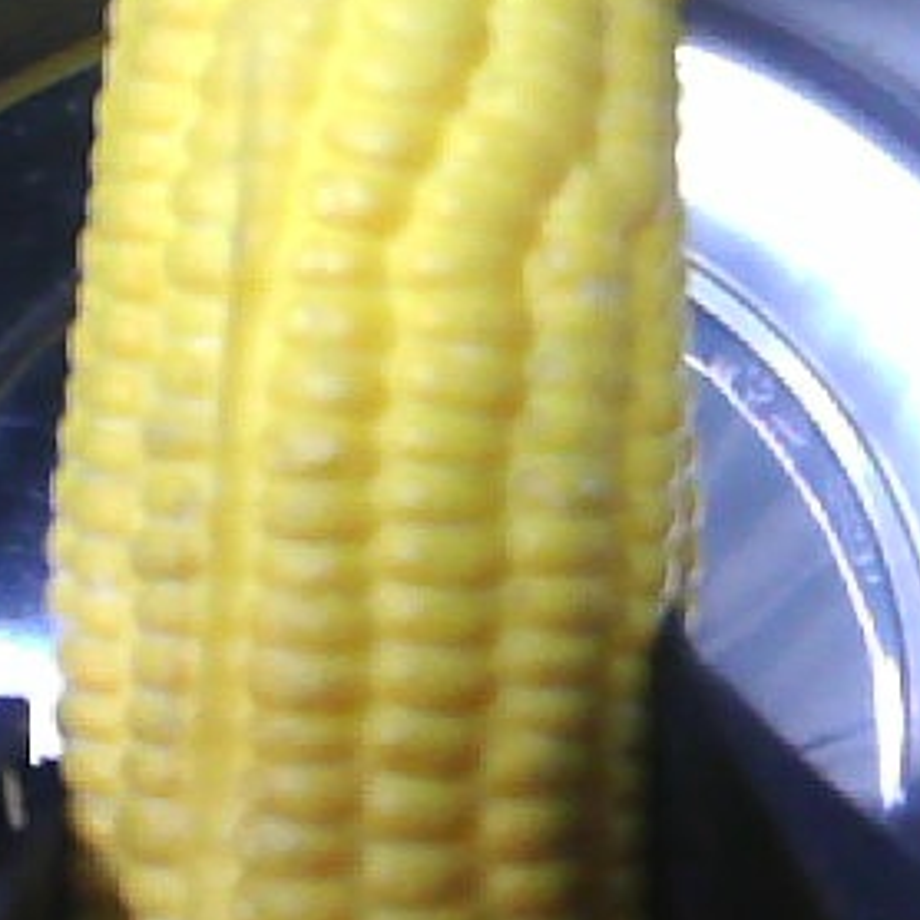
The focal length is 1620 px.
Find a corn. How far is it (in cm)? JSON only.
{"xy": [368, 547], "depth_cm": 9.7}
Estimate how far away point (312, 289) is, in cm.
10.0
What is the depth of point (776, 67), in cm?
20.2
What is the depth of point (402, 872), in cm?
9.4
